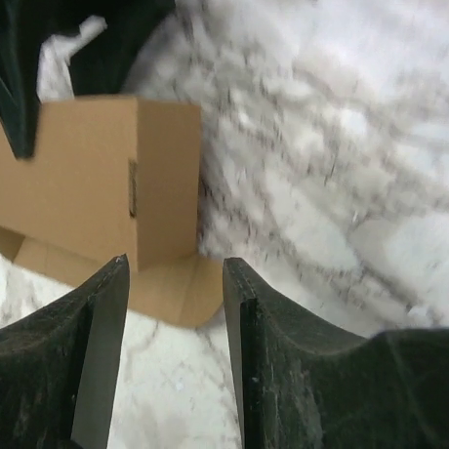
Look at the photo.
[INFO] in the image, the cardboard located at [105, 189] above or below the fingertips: above
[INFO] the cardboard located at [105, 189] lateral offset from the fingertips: left: 0.04 meters
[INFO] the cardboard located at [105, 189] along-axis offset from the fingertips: 0.06 meters
